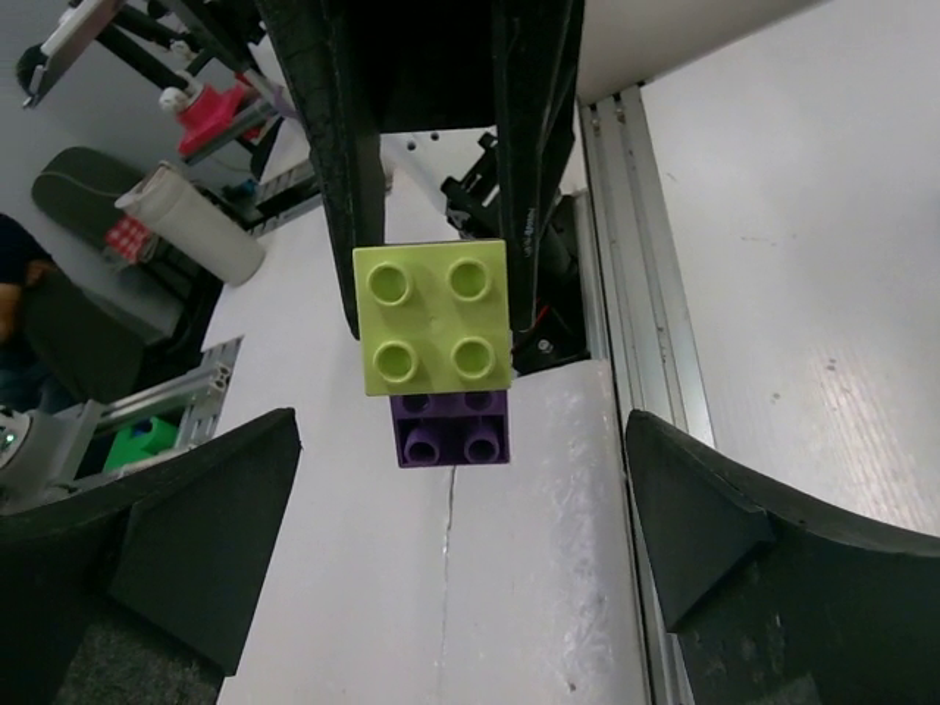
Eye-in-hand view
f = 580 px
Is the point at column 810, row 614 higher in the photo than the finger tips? No
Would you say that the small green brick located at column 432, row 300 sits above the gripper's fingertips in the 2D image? Yes
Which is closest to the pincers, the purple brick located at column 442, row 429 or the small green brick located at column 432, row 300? The purple brick
